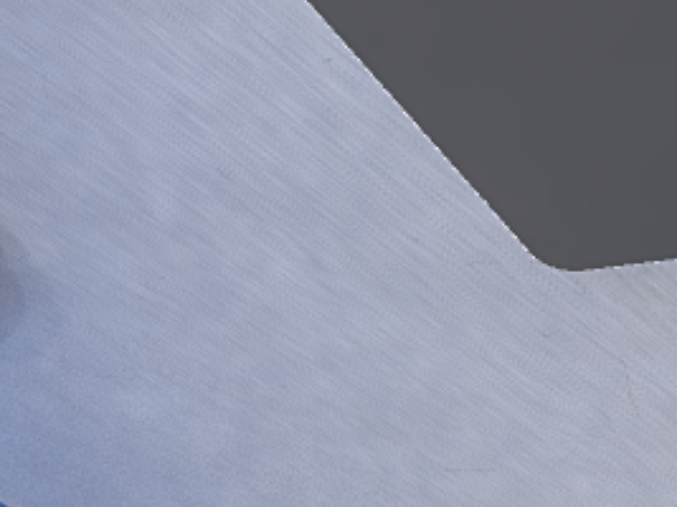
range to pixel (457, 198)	0.26m.
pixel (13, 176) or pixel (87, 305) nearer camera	Pixel (13, 176).
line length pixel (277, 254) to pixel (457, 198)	0.07m.
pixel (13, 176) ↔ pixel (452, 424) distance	0.16m.
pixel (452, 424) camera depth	0.37m.
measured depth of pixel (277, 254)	0.31m.
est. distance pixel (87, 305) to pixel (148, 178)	0.10m.
